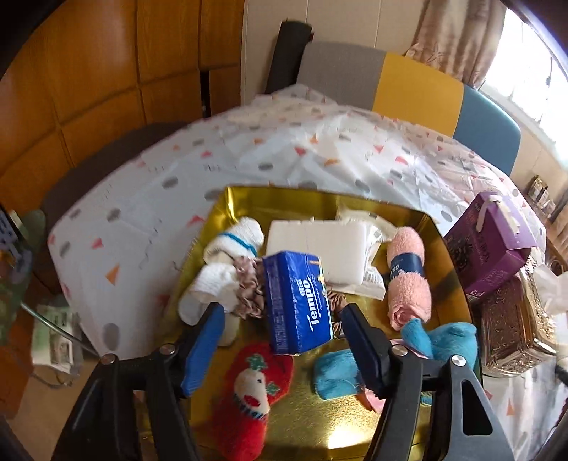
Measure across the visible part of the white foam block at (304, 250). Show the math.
Actual span ≈ 9.5 cm
Edges: (266, 249), (365, 253)
Apparent span = sqrt((365 - 266)^2 + (253 - 249)^2) = 99 px
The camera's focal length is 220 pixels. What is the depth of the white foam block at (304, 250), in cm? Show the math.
Depth = focal length * actual span / apparent span = 220 * 9.5 / 99 = 21.1 cm
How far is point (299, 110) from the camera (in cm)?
63.6
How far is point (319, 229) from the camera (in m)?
0.208
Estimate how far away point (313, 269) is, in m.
0.164
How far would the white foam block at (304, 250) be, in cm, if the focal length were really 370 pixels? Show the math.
Depth = focal length * actual span / apparent span = 370 * 9.5 / 99 = 35.5 cm
